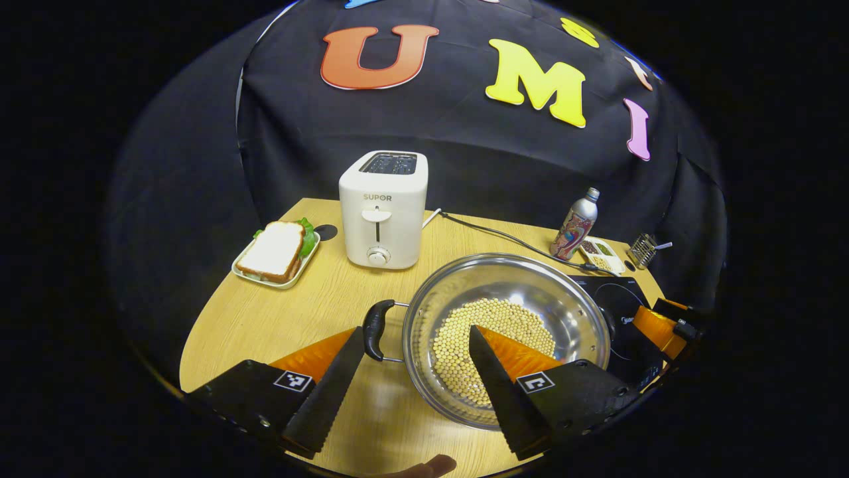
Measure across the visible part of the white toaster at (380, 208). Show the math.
Real size ≈ 10.8 cm
Opposite edges: (341, 207), (424, 211)
Size in pixels = sqrt((424 - 341)^2 + (211 - 207)^2) = 83 px
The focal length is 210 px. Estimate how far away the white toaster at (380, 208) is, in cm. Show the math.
Distance from the camera = focal length * real size / size in pixels = 210 * 10.8 / 83 = 27.3 cm
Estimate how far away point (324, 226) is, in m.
0.398
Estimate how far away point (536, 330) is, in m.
0.243
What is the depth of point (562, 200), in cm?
56.8
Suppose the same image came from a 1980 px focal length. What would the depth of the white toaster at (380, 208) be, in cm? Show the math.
Distance from the camera = focal length * real size / size in pixels = 1980 * 10.8 / 83 = 257.6 cm
